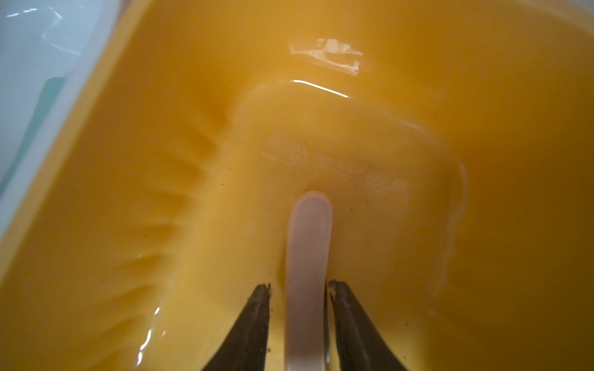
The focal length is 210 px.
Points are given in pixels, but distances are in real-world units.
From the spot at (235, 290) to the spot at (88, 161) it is 3.3 inches.
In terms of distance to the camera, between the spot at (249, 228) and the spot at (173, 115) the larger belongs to the spot at (249, 228).
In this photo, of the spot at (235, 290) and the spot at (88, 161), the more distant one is the spot at (235, 290).
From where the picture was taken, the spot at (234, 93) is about 4.5 inches away.
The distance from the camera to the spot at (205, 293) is 4.5 inches.
